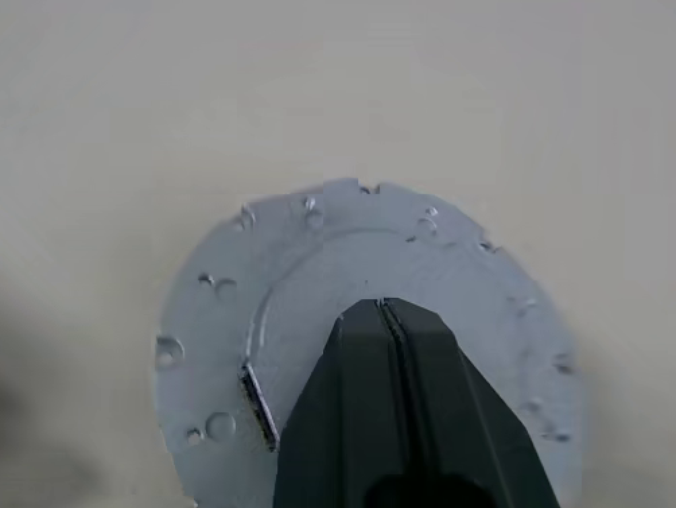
Tell me the distance between the camera and point [292, 441]. 2.5 inches
I'd like the distance from the camera to point [548, 383]. 4.3 inches
From where the camera sits, does point [414, 200] lie nearer than point [391, 348]? True or false? false
Measure the straight-line distance from point [292, 441] to point [292, 318]. 1.5 inches
What's the camera's distance to point [257, 248]? 4.1 inches
